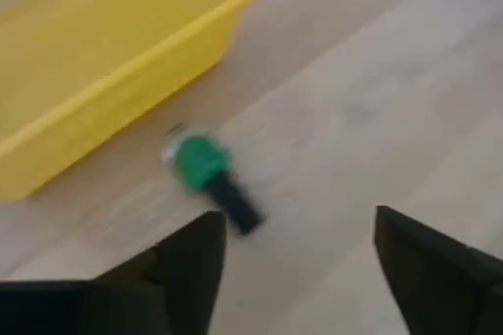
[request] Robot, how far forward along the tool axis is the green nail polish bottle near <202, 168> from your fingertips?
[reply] 4.3 centimetres in the pointing direction.
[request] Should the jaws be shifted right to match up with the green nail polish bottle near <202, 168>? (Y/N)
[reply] N
